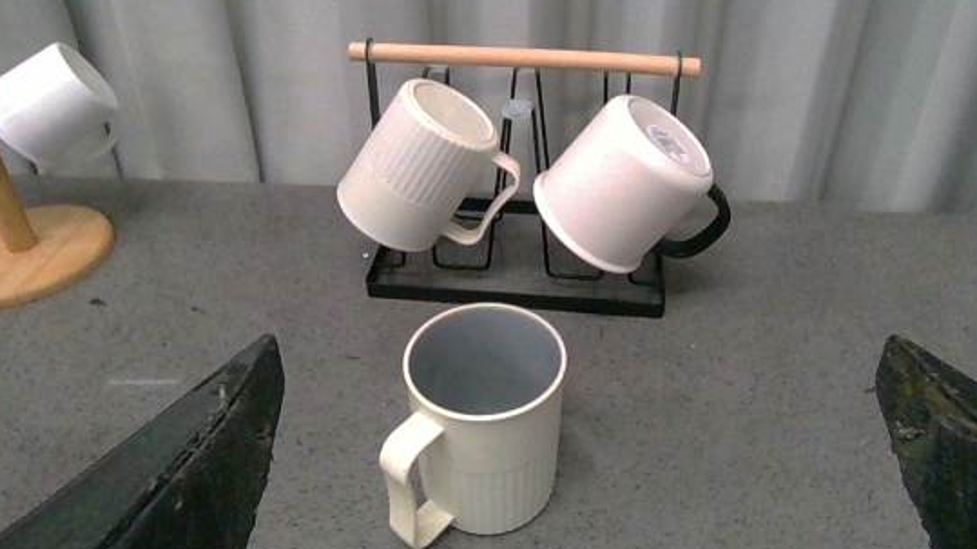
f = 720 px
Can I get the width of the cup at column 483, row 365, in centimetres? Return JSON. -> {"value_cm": 7.7}
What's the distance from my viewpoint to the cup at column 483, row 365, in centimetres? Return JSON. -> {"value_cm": 42.0}
